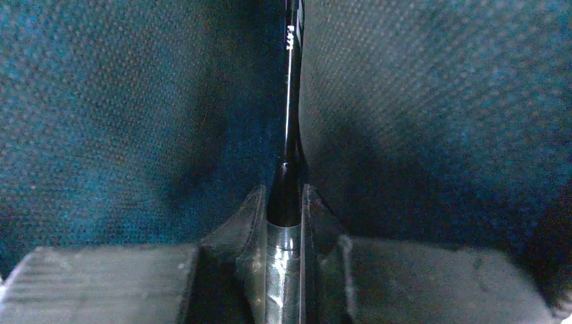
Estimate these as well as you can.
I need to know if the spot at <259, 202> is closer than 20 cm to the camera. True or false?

true

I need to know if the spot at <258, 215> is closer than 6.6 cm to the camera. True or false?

false

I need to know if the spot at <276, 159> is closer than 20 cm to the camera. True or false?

true

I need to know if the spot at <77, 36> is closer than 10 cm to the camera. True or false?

true

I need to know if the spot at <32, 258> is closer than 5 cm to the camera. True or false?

true

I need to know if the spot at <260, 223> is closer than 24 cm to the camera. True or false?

true

